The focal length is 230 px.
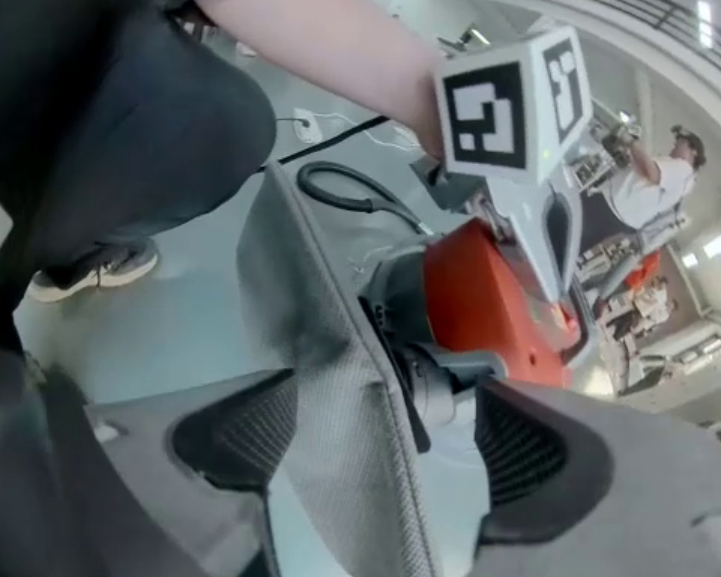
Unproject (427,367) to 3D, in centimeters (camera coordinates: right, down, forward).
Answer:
(4.1, 5.1, 13.8)

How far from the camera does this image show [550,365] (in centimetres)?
13.8

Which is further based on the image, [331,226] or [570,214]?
[331,226]

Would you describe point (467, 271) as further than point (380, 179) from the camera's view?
No

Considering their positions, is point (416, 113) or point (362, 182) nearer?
point (416, 113)

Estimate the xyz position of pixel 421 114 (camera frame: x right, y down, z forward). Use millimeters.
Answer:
(42, -125, 132)

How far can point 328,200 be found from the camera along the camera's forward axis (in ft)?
1.952

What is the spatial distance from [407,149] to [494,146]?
1.396 m

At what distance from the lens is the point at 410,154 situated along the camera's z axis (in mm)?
1210

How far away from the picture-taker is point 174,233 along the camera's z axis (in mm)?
454

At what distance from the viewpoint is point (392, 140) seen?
1183 millimetres

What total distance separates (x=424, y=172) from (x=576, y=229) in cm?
14.2

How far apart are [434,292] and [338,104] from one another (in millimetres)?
1440

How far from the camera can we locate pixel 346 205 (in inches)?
24.03

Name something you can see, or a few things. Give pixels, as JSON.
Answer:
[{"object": "grey fabric dust bag", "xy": [353, 492]}]

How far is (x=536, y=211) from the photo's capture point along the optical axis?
11.9 centimetres

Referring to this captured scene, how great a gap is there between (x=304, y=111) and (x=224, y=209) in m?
0.715

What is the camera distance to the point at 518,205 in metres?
0.114
